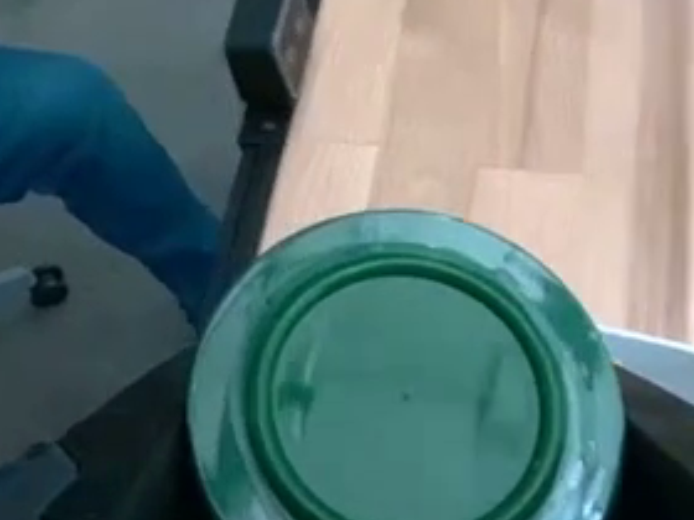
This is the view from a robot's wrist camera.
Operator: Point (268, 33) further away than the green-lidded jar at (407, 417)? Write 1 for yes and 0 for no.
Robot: 1
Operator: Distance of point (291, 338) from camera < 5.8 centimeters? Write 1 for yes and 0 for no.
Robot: 0
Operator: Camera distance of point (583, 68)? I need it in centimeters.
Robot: 38.9 centimeters.
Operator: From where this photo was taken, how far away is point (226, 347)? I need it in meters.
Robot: 0.081 meters.
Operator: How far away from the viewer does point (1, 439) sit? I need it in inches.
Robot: 44.1 inches.
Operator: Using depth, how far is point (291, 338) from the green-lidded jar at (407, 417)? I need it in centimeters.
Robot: 1.4 centimeters.
